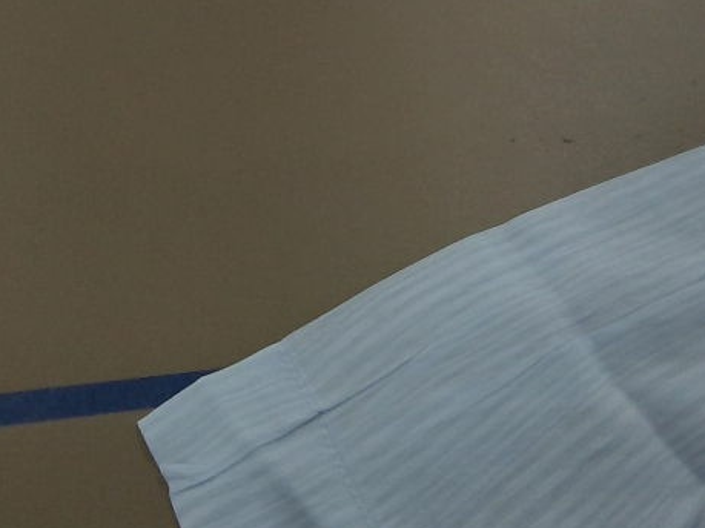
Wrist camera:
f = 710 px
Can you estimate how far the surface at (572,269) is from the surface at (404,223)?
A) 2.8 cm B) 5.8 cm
B
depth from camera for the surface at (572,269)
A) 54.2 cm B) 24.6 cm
B
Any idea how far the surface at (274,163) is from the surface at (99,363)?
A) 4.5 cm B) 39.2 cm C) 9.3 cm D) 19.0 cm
C
